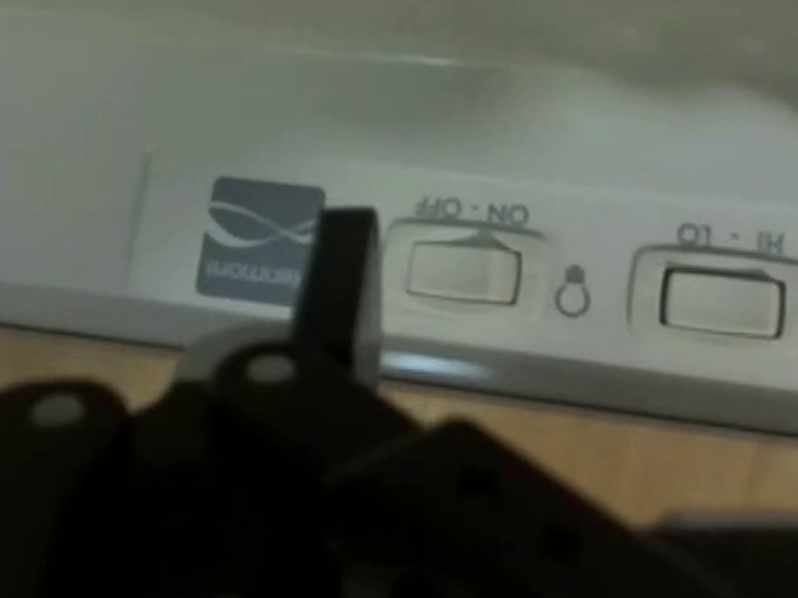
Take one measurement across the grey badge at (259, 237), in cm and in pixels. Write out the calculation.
Actual size ≈ 2.3 cm
Edges: (250, 301), (268, 181)
Size in the image = sqrt((268 - 250)^2 + (301 - 181)^2) = 121 px
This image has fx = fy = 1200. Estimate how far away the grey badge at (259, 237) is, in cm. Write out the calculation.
Depth = focal length * actual size / size in the image = 1200 * 2.3 / 121 = 22.8 cm
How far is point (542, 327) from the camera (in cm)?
21.3
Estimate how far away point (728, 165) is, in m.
0.213
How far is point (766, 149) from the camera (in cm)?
21.2
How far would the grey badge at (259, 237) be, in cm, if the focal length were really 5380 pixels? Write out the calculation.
Depth = focal length * actual size / size in the image = 5380 * 2.3 / 121 = 102.3 cm
